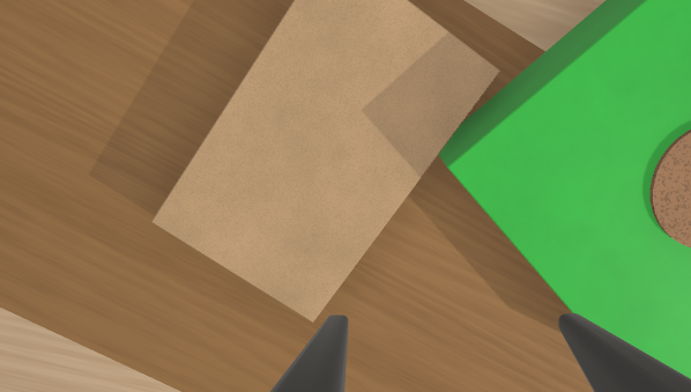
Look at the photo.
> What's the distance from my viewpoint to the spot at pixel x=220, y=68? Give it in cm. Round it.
44 cm
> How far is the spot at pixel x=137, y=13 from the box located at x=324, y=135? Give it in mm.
161 mm
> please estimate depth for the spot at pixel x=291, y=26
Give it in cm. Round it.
40 cm
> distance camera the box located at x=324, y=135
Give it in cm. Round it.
41 cm
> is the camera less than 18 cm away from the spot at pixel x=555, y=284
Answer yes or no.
no
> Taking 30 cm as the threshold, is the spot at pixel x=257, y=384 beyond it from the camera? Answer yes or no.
yes
